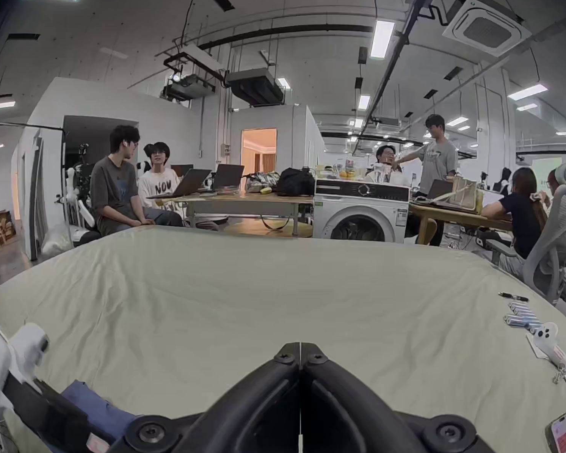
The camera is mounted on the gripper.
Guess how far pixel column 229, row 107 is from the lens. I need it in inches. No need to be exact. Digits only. 235
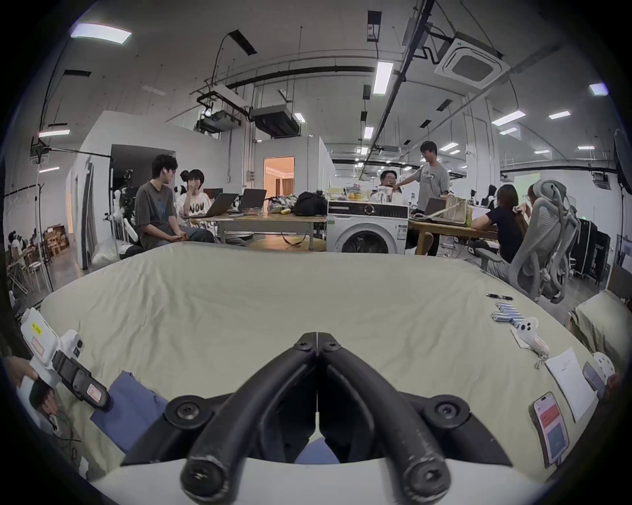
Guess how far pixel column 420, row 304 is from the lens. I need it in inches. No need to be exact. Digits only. 18
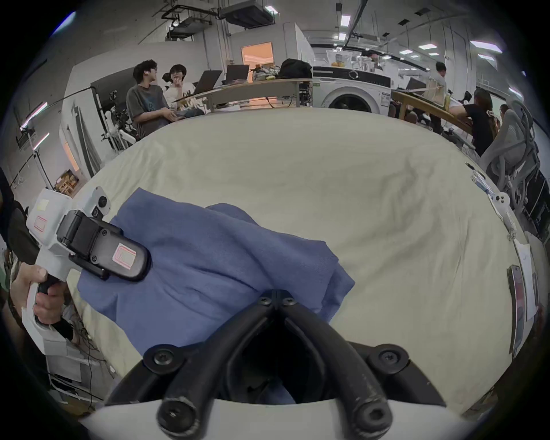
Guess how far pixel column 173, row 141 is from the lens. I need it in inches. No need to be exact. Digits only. 19
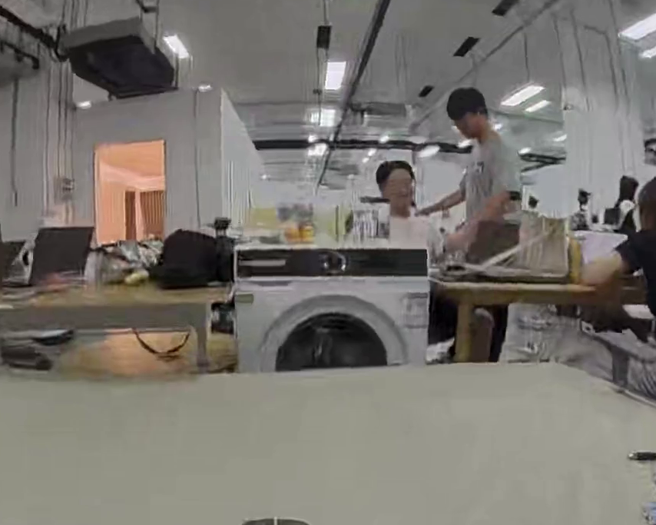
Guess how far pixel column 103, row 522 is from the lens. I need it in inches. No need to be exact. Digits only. 14
